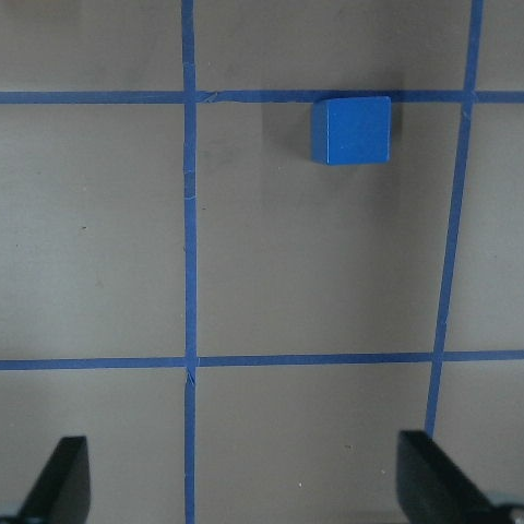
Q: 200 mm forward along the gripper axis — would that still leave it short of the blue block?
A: yes
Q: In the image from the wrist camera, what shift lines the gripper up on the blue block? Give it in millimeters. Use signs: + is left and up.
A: -101, 134
